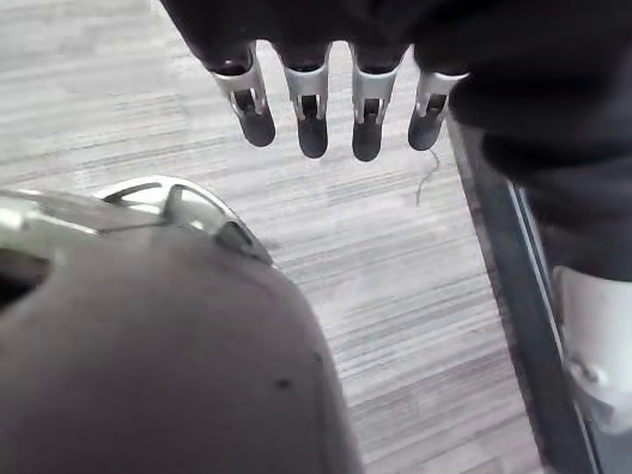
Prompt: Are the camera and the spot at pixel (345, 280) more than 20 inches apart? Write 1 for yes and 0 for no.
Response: 1

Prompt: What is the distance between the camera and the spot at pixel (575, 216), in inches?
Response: The estimated depth of the spot at pixel (575, 216) from the camera is 2.6 inches.

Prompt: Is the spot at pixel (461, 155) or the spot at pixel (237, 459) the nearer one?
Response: Of the spot at pixel (461, 155) and the spot at pixel (237, 459), the camera is closer to the spot at pixel (237, 459).

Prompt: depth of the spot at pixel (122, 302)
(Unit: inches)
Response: From the lens, the spot at pixel (122, 302) is about 5.0 inches away.

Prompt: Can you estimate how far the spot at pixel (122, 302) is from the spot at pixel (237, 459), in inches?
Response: From the spot at pixel (237, 459) to the spot at pixel (122, 302) it is 2.5 inches.

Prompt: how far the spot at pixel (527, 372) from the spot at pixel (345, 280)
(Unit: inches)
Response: A straight line from the spot at pixel (527, 372) to the spot at pixel (345, 280) would be 14.4 inches long.

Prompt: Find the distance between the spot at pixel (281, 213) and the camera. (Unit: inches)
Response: The z-distance from the camera to the spot at pixel (281, 213) is 23.9 inches.

